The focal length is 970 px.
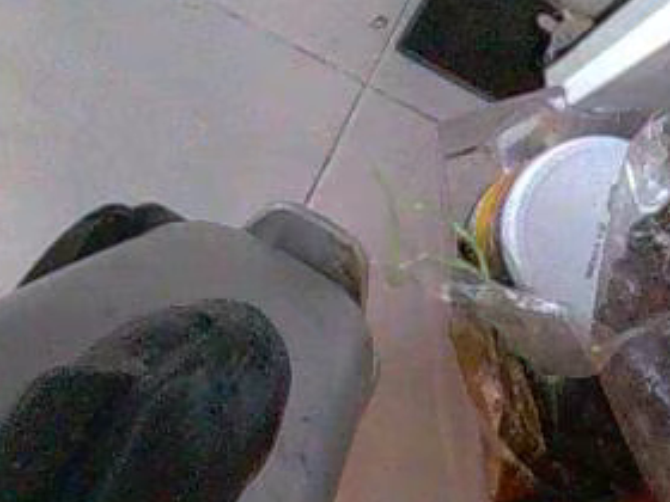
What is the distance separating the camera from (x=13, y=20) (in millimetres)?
578

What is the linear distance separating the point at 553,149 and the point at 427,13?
20.0 centimetres

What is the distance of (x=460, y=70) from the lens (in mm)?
573

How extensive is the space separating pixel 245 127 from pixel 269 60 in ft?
0.14

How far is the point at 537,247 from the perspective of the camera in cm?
38.9

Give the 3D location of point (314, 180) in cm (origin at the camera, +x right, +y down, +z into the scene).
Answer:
(-1.0, -4.2, 58.8)

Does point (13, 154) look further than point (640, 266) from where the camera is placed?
Yes

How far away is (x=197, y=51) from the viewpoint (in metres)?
0.58

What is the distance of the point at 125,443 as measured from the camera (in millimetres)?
71

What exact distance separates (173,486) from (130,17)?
53.3cm

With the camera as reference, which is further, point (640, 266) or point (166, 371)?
point (640, 266)

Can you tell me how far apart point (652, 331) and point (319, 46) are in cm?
31.2

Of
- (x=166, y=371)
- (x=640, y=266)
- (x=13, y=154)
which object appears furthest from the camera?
(x=13, y=154)

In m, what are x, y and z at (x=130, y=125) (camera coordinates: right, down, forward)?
(-0.115, -0.072, 0.583)

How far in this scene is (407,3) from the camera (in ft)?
1.90

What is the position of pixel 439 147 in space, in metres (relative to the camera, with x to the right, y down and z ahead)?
(0.064, -0.063, 0.588)

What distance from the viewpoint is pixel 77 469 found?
6.8 centimetres

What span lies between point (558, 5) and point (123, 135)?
0.26 m

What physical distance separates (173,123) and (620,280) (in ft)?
1.04

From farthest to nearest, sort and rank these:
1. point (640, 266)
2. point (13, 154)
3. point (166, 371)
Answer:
1. point (13, 154)
2. point (640, 266)
3. point (166, 371)

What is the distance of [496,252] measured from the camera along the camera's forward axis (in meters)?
0.41

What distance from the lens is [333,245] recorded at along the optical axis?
0.954 ft
